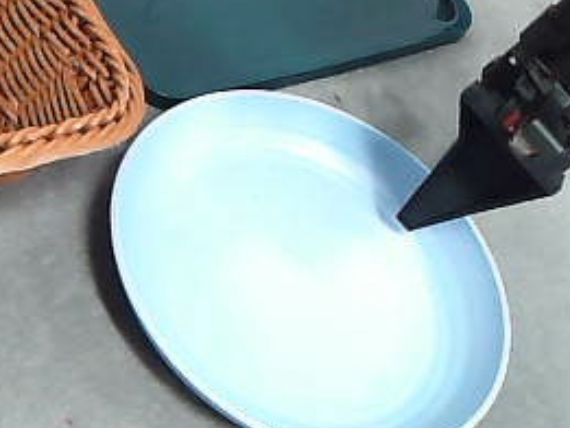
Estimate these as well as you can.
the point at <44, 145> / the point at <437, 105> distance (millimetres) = 294
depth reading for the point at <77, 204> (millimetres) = 438
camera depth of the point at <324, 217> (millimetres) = 497
